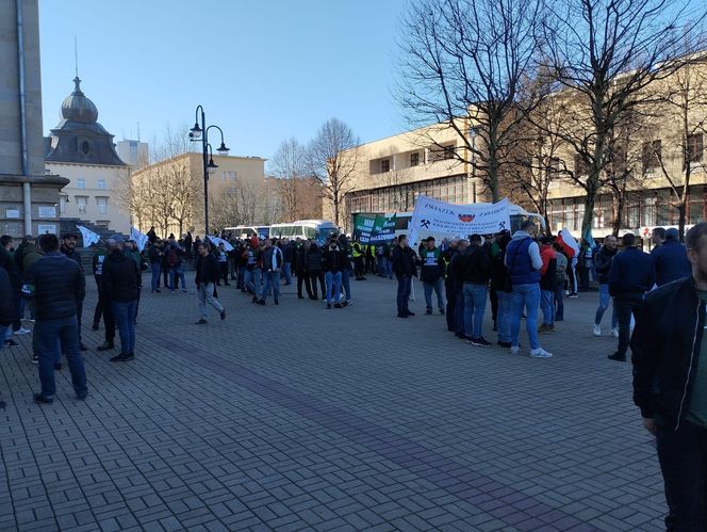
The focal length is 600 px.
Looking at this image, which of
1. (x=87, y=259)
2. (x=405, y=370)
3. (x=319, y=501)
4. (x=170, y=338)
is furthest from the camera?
(x=87, y=259)

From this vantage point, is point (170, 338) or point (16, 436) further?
point (170, 338)

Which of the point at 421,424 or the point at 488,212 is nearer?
the point at 421,424

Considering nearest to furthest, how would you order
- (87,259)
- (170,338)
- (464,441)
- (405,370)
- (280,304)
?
(464,441) → (405,370) → (170,338) → (280,304) → (87,259)

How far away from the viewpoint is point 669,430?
2.80 metres

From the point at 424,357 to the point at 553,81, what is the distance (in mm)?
17665

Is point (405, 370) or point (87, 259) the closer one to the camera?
point (405, 370)

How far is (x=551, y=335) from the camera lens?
11.3m

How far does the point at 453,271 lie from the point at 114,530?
8359mm

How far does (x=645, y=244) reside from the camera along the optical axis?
41.8 meters

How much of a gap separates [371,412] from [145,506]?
277 cm

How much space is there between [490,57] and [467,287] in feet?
55.9

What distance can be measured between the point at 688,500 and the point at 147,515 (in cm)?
329

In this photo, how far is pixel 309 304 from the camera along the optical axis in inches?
664

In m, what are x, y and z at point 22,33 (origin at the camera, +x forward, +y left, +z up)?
(19.00, 10.51, 7.38)

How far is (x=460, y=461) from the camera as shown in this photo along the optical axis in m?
5.03

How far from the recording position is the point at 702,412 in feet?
8.82

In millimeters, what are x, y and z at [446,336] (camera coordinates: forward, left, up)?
(11289, -1759, -1327)

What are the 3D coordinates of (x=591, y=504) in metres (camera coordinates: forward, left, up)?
(4.20, -1.67, -1.67)

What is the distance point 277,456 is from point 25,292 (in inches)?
182

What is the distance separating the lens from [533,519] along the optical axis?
3.98m

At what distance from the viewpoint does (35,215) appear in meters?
19.4

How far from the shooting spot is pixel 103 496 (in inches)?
173
